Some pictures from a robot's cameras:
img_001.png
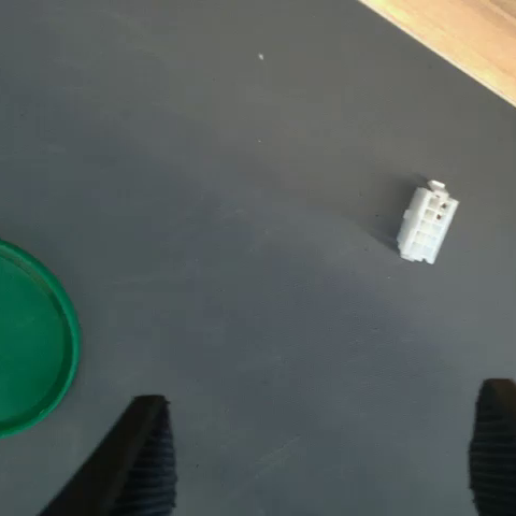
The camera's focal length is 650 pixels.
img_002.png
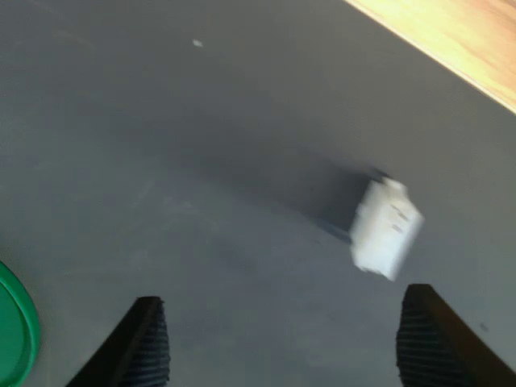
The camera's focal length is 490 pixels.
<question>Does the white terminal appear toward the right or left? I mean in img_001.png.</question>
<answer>right</answer>
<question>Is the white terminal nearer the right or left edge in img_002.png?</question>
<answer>right</answer>
